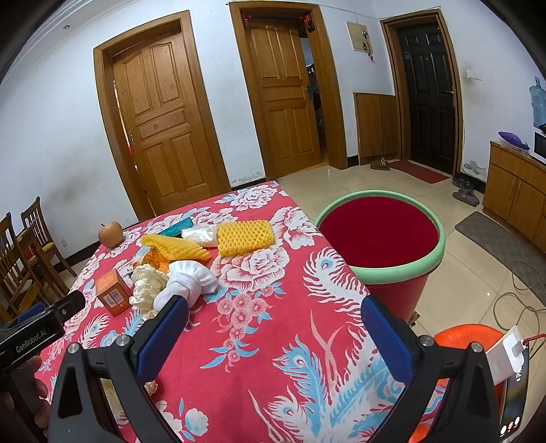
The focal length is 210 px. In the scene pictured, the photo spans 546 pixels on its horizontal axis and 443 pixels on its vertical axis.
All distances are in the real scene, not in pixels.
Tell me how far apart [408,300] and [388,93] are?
108.32 inches

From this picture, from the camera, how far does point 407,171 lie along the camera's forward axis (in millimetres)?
1923

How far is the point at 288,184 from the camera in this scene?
6.843 feet

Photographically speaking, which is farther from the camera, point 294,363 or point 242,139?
point 242,139

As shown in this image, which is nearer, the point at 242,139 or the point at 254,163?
the point at 242,139

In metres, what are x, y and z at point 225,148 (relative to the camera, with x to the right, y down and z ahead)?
(-0.432, -0.798, 1.743)

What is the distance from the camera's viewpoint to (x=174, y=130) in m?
1.681

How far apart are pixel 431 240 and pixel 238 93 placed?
1860mm

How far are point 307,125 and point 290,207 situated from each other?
2.255 m

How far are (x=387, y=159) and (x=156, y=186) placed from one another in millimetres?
2795

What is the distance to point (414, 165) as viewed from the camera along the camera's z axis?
6.850 feet

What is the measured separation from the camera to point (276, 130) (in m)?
2.054

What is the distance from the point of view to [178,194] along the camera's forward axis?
2.022 meters

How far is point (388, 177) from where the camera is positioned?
185.4 cm

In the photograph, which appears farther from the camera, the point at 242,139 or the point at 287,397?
the point at 242,139

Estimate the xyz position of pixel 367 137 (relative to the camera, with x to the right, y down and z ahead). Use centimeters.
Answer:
(110.7, -117.7, 209.9)

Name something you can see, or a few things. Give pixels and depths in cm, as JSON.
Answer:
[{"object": "apple", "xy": [110, 233], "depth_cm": 40.1}, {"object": "table", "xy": [273, 324], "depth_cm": 19.5}, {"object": "orange box", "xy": [114, 295], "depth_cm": 22.2}]

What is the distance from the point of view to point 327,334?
0.568 feet
